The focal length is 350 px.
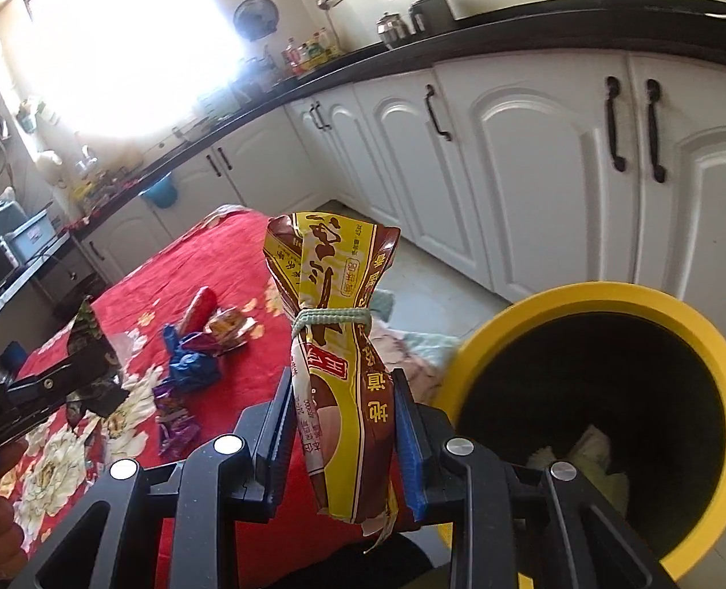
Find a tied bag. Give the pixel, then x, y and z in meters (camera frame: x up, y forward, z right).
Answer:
(340, 329), at (-0.012, 0.118, -0.007)

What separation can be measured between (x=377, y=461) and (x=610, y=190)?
1.631 feet

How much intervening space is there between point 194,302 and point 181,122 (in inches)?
79.25

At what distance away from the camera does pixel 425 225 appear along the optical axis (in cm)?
106.8

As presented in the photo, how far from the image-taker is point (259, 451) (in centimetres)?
7.7

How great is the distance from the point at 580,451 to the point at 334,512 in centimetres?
39.1

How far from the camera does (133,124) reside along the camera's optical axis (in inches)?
65.82

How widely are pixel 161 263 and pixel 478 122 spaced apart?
2.264ft

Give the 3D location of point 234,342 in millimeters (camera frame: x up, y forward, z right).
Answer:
(-46, 318, -122)

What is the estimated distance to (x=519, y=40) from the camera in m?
0.348

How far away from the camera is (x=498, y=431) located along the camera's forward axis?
318 mm

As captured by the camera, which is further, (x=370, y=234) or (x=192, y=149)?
(x=192, y=149)

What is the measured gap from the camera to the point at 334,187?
67.50 inches

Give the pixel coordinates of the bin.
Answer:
(689, 329)

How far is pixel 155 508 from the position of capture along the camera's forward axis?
0.062 metres

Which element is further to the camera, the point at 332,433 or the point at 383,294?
the point at 383,294

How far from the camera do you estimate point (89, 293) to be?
125.8cm

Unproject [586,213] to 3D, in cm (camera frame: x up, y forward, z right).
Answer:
(12.7, 46.3, 35.3)

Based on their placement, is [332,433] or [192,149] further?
[192,149]
